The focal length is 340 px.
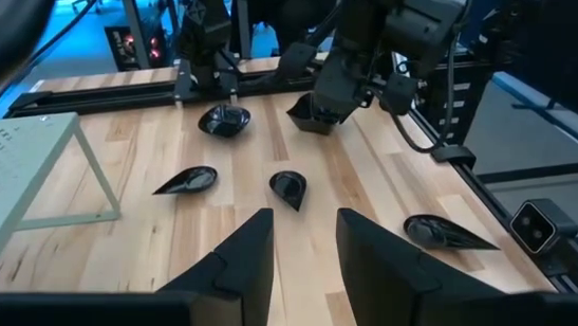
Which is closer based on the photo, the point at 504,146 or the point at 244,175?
the point at 244,175

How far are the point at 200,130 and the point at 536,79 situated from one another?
2489 mm

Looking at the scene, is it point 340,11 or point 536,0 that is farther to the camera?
point 536,0

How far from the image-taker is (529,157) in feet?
6.073

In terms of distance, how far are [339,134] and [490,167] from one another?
5.069 ft

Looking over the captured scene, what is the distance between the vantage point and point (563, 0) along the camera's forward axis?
2005 mm

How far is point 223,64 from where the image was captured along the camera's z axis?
67.9 cm

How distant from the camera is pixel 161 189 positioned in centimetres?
44.9

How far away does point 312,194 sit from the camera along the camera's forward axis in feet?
1.539

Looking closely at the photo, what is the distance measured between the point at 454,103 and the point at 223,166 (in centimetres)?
54.9

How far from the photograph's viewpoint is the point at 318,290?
358 millimetres

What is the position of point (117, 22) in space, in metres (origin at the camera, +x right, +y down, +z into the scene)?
(-1.198, -0.978, 2.339)

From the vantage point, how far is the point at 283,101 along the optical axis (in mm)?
674

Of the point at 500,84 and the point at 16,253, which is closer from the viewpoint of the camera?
the point at 16,253

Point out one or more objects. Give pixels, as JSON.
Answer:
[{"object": "plate", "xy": [312, 110]}]

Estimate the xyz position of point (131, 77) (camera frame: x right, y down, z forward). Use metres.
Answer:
(-0.364, -0.196, 0.776)

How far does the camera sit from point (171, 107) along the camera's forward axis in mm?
667

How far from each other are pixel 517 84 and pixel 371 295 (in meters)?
2.895
